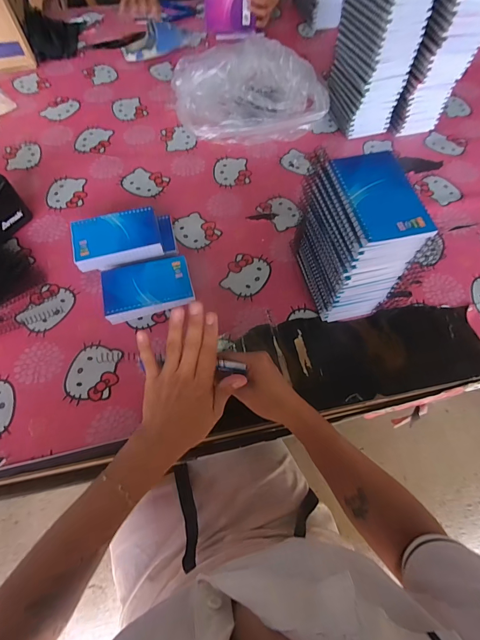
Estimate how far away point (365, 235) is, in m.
0.422
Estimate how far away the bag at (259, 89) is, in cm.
69.4
